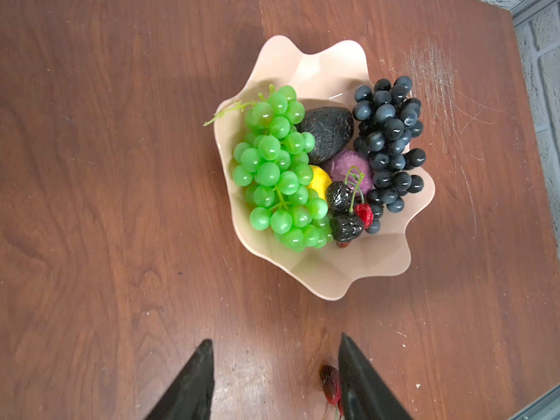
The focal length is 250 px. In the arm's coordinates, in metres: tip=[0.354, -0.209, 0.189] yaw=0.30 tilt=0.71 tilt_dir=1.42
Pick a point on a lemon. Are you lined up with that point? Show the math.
Lemon: at (319, 180)
Going straight down, the gripper lands at: (217, 287)
Offset right in the image: about 0.089 m
Offset up in the image: about 0.098 m
Image right, in the arm's axes = (cos(yaw), sin(yaw)) = (cos(0.30), sin(0.30)) = (0.955, 0.296)
Image up, in the arm's axes = (-sin(yaw), cos(yaw)) = (-0.296, 0.955)
Move = offset right * image right + offset up * image up = 0.089 * (0.955, 0.296) + 0.098 * (-0.296, 0.955) = (0.056, 0.120) m
New position = tip + move = (0.354, -0.209) + (0.056, 0.120) = (0.410, -0.089) m
Distance to move = sqrt(0.056^2 + 0.120^2) = 0.132 m
Lined up (within 0.02 m)? 0.132 >= 0.02, so no
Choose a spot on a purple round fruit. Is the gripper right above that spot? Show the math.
Purple round fruit: at (346, 166)
Going straight down, the gripper lands at: (217, 287)
Offset right in the image: about 0.124 m
Offset up in the image: about 0.116 m
Image right, in the arm's axes = (cos(yaw), sin(yaw)) = (cos(0.30), sin(0.30)) = (0.955, 0.296)
Image up, in the arm's axes = (-sin(yaw), cos(yaw)) = (-0.296, 0.955)
Move = offset right * image right + offset up * image up = 0.124 * (0.955, 0.296) + 0.116 * (-0.296, 0.955) = (0.084, 0.147) m
New position = tip + move = (0.354, -0.209) + (0.084, 0.147) = (0.438, -0.062) m
Distance to move = sqrt(0.084^2 + 0.147^2) = 0.169 m
Lined up (within 0.02 m)? 0.169 >= 0.02, so no
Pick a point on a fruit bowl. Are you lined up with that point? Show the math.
Fruit bowl: at (317, 273)
Going straight down, the gripper lands at: (217, 287)
Offset right in the image: about 0.090 m
Offset up in the image: about 0.013 m
Image right, in the arm's axes = (cos(yaw), sin(yaw)) = (cos(0.30), sin(0.30)) = (0.955, 0.296)
Image up, in the arm's axes = (-sin(yaw), cos(yaw)) = (-0.296, 0.955)
Move = offset right * image right + offset up * image up = 0.090 * (0.955, 0.296) + 0.013 * (-0.296, 0.955) = (0.082, 0.039) m
New position = tip + move = (0.354, -0.209) + (0.082, 0.039) = (0.436, -0.170) m
Distance to move = sqrt(0.082^2 + 0.039^2) = 0.091 m
Lined up (within 0.02 m)? 0.091 >= 0.02, so no
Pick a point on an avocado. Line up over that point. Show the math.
Avocado: at (328, 132)
Going straight down, the gripper lands at: (217, 287)
Offset right in the image: about 0.098 m
Offset up in the image: about 0.144 m
Image right, in the arm's axes = (cos(yaw), sin(yaw)) = (cos(0.30), sin(0.30)) = (0.955, 0.296)
Image up, in the arm's axes = (-sin(yaw), cos(yaw)) = (-0.296, 0.955)
Move = offset right * image right + offset up * image up = 0.098 * (0.955, 0.296) + 0.144 * (-0.296, 0.955) = (0.051, 0.167) m
New position = tip + move = (0.354, -0.209) + (0.051, 0.167) = (0.405, -0.042) m
Distance to move = sqrt(0.051^2 + 0.167^2) = 0.175 m
Lined up to begin with (within 0.02 m)? 0.175 >= 0.02, so no
